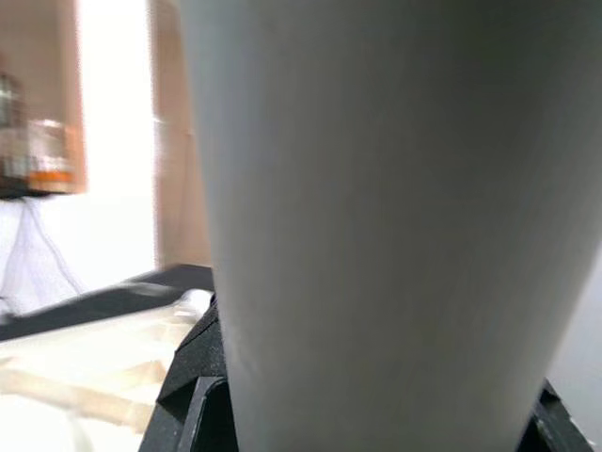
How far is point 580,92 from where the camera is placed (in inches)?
1.64

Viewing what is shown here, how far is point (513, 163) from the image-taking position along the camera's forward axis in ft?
0.142

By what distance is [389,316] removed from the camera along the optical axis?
1.98 inches

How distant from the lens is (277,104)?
45 mm

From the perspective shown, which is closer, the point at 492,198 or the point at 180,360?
the point at 492,198

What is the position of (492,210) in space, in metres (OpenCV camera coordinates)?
(0.023, -0.001, 0.045)

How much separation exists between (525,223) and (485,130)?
1.3cm

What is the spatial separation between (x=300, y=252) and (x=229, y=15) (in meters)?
0.030

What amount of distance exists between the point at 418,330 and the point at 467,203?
0.71 inches

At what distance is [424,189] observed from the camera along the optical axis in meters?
0.044

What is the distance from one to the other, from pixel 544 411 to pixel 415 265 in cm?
4.2

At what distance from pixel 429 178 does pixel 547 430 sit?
0.050 m

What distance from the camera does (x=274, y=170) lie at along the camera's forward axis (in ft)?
0.156

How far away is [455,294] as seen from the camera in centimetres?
4.9

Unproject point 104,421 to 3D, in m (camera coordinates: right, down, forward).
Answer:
(-0.169, 0.173, 0.332)

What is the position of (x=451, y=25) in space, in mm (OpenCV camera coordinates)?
(16, -20, 39)

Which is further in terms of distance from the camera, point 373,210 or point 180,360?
point 180,360

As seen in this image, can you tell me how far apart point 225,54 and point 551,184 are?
1.66 inches

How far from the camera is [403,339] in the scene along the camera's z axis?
0.052 metres

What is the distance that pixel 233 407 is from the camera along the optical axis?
0.217ft

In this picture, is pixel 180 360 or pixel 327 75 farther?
pixel 180 360
